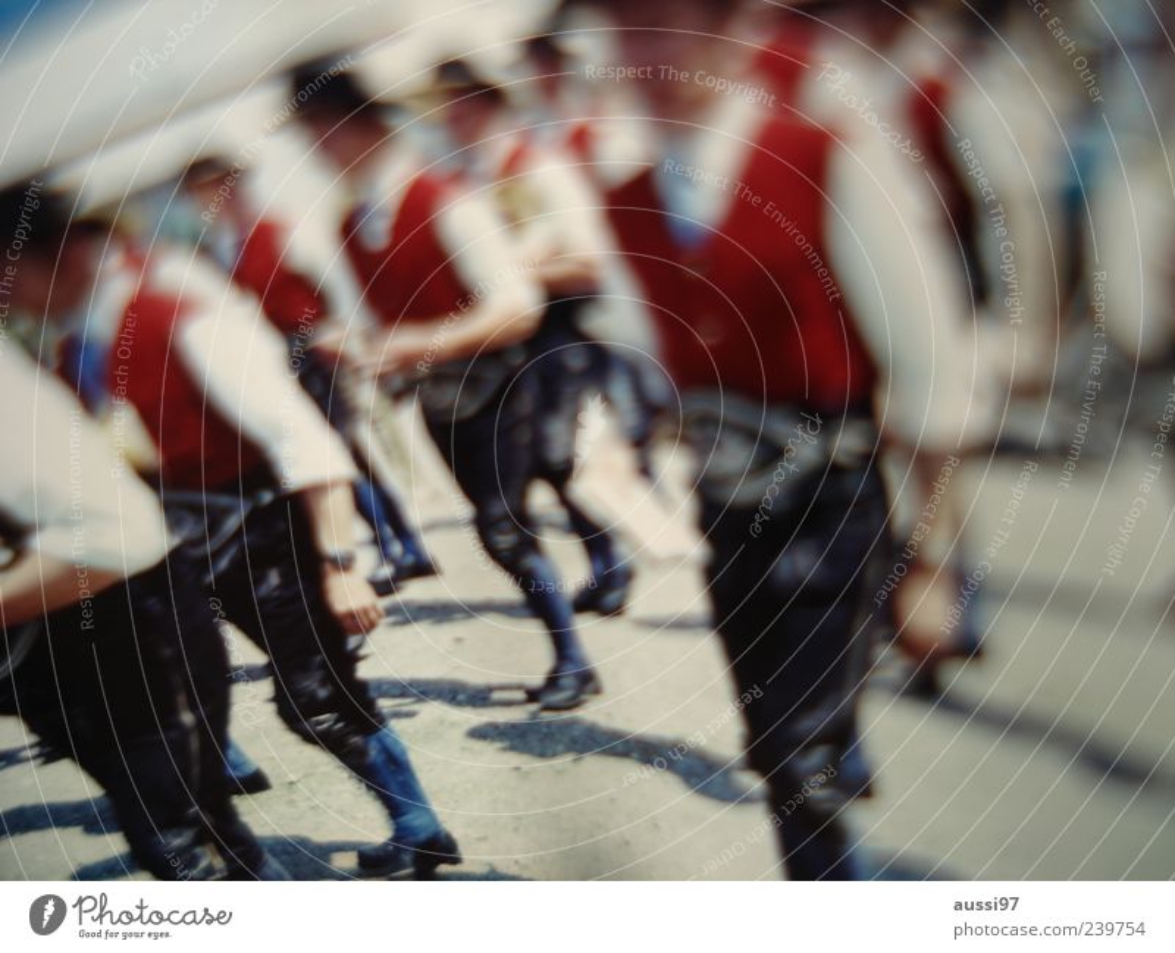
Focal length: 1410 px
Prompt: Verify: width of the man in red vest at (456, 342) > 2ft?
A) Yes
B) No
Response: B

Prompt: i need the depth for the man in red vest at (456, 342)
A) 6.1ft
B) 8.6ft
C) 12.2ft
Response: C

